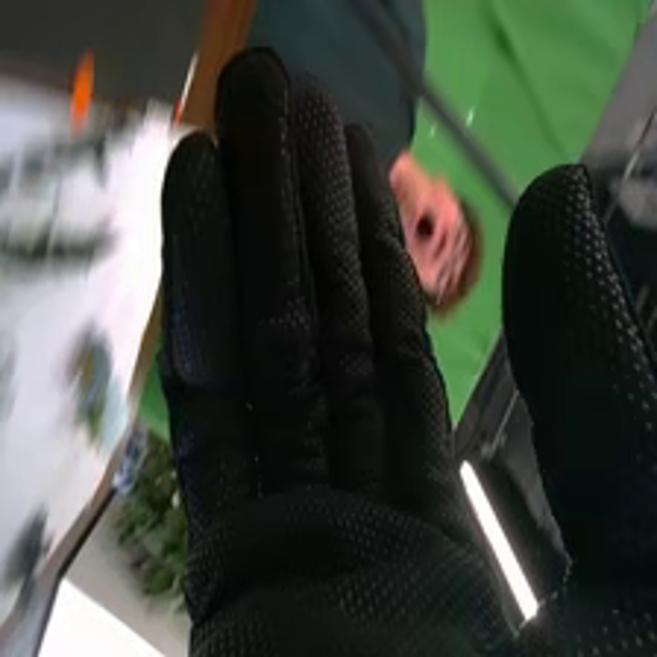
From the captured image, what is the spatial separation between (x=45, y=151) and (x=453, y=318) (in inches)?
57.02

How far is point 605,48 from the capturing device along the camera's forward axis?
1.33m

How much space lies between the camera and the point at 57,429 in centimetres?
28.2

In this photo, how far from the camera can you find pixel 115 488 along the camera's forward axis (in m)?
2.73

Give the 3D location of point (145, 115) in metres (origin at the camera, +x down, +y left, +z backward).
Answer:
(-0.092, 0.144, -0.255)

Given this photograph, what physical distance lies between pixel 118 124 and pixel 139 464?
2952 mm

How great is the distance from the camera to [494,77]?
1302 mm

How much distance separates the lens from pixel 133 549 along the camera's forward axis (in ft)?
8.74

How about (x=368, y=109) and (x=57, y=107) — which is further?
(x=368, y=109)

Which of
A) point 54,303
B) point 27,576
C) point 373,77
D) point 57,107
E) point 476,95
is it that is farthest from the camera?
point 476,95

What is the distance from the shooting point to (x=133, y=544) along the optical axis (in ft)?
8.73

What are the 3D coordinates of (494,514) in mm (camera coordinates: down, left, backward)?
(700, -1073, -2176)

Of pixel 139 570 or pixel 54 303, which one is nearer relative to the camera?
pixel 54 303

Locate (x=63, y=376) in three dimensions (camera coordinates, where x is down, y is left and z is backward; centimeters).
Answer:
(2.3, 21.6, -26.5)

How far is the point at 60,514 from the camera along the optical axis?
1.134 ft

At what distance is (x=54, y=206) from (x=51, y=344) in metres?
0.07

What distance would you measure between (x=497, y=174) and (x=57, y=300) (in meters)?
0.49

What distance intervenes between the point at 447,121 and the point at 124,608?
299.5 centimetres

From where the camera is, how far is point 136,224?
298mm

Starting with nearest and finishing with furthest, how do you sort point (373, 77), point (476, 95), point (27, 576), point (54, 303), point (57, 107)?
point (57, 107) < point (54, 303) < point (27, 576) < point (373, 77) < point (476, 95)

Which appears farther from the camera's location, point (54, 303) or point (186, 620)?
point (186, 620)

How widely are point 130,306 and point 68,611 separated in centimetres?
286.3

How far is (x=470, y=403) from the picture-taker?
9.617 feet
